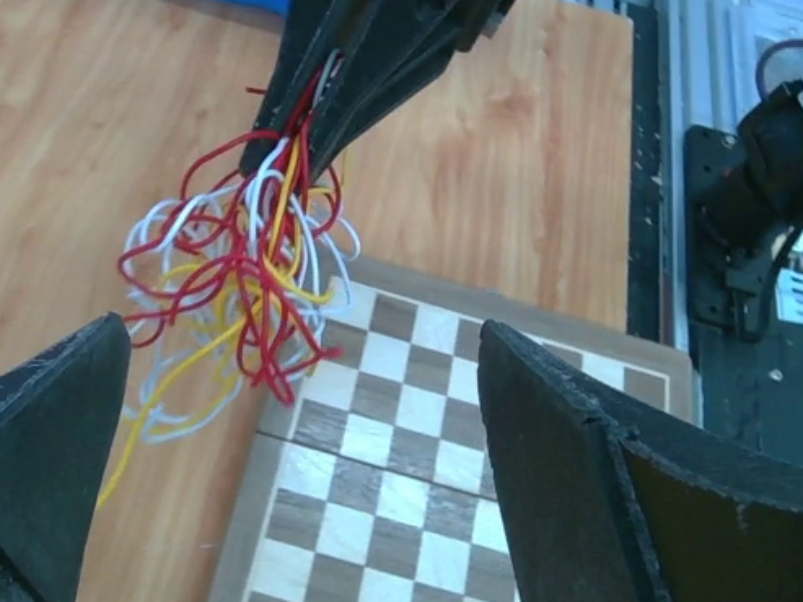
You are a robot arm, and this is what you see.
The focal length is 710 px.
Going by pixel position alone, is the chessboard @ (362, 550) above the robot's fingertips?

no

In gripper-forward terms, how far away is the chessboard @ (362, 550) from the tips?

approx. 4.4 cm

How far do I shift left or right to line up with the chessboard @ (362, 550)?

3.5 cm right

